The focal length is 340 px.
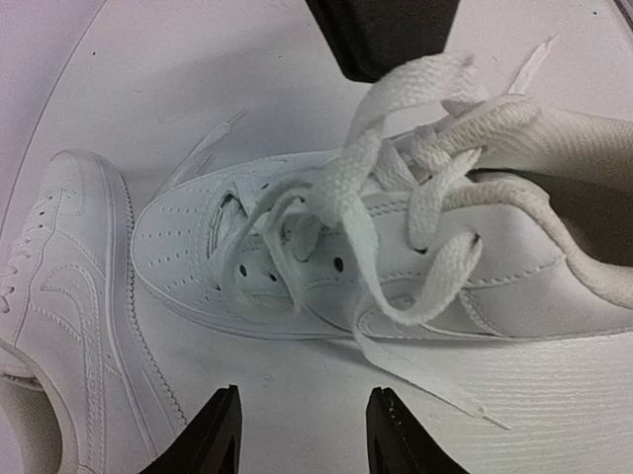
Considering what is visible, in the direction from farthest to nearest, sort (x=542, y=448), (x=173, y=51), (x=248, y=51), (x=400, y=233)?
1. (x=173, y=51)
2. (x=248, y=51)
3. (x=542, y=448)
4. (x=400, y=233)

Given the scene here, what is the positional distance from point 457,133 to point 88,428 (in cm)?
18.7

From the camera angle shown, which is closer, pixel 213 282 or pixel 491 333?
pixel 491 333

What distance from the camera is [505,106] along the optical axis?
2.56 inches

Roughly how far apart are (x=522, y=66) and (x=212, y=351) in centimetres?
27.9

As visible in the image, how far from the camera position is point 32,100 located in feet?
1.271

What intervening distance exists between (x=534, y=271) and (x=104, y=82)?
17.17 inches

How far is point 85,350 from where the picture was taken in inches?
5.63

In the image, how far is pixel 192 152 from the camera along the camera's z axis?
240 millimetres

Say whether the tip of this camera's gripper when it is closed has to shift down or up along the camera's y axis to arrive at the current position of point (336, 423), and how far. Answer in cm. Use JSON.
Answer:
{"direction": "down", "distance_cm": 5.0}

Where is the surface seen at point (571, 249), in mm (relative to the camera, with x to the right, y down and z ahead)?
(56, 4, 57)

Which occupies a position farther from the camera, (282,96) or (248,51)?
(248,51)

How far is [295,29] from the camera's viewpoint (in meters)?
0.249

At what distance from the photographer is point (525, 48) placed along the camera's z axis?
0.184 m

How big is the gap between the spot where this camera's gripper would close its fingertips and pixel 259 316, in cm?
4.4

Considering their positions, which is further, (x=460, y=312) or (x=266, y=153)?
(x=266, y=153)

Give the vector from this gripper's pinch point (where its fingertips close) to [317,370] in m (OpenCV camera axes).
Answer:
(0.005, 0.023, 0.076)

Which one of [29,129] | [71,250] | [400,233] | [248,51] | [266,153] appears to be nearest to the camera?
[400,233]

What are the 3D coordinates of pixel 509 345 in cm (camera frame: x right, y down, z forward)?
(10.2, 5.8, 14.3)

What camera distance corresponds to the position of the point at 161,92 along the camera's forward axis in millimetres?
277

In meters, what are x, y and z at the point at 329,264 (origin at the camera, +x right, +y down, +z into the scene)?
(0.006, 0.009, 0.096)

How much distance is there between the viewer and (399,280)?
0.270ft

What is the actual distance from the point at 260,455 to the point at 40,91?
23.46 inches

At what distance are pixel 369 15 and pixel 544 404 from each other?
7.32 inches

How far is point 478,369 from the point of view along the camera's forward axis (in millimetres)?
145

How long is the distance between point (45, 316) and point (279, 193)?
136 millimetres

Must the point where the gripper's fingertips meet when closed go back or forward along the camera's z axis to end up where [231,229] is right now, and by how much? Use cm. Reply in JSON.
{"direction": "forward", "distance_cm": 3.4}
